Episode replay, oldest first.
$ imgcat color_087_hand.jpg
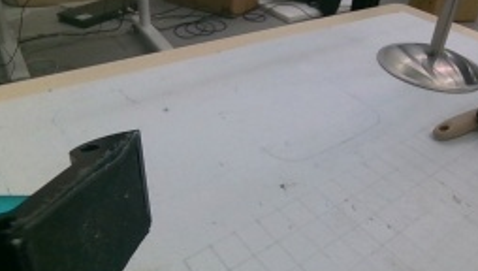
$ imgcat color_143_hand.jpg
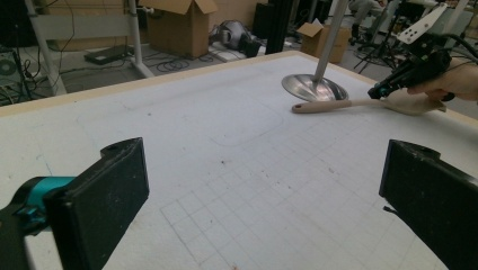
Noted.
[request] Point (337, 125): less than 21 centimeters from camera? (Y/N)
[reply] N
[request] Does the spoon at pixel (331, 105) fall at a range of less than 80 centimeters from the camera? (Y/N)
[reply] Y
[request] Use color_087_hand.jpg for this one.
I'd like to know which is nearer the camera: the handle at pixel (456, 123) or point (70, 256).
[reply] point (70, 256)
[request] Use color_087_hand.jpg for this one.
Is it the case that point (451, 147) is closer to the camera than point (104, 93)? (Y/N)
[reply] Y
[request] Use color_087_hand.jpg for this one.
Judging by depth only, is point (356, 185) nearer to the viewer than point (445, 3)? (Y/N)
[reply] Y
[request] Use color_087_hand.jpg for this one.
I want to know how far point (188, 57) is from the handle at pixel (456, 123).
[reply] 33.6 centimeters
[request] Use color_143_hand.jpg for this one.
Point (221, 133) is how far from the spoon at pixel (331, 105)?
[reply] 23.8 centimeters
